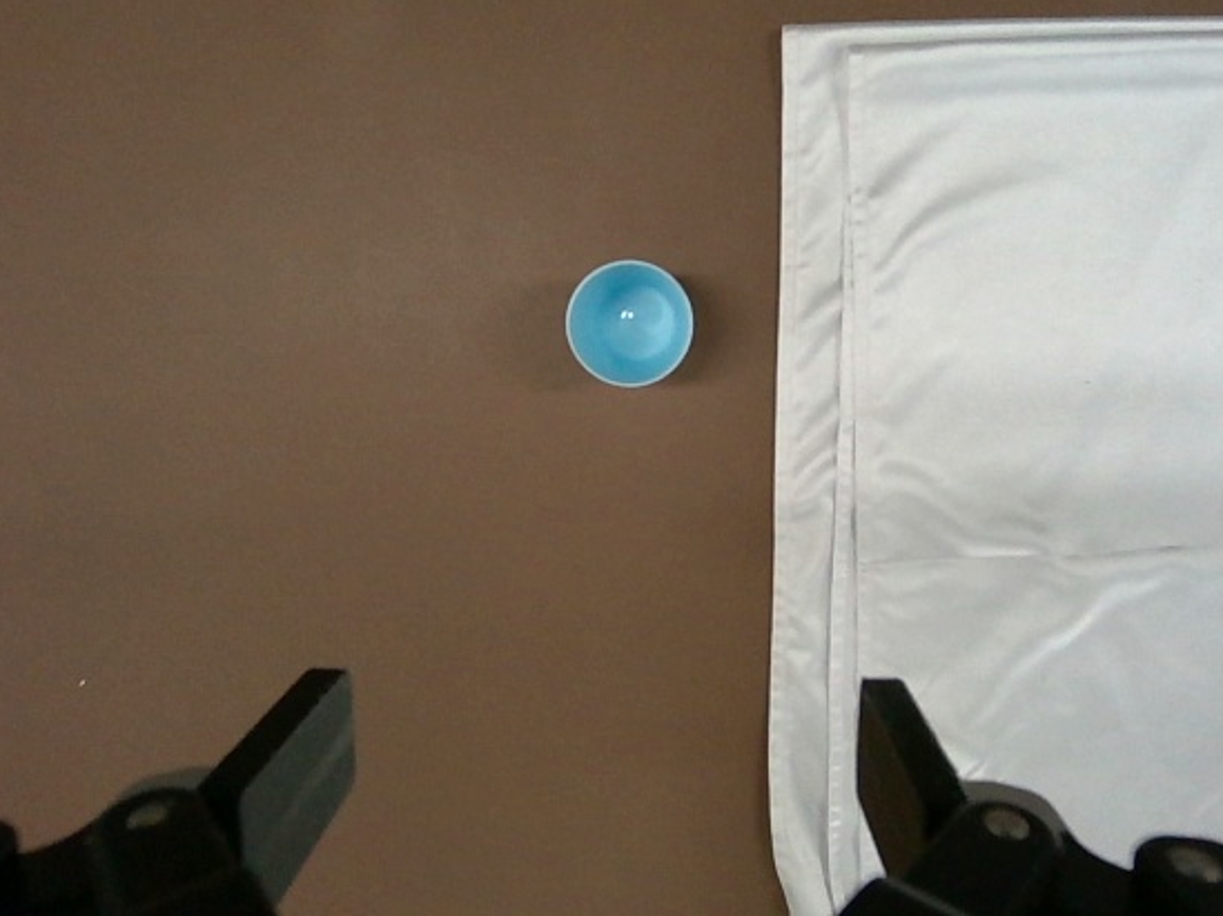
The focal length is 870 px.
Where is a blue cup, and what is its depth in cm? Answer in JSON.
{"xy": [627, 315], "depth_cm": 60.4}
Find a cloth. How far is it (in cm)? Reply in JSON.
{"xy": [1072, 453], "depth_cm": 60.0}
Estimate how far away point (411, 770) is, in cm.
63.6
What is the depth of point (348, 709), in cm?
15.1
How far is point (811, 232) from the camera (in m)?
0.596
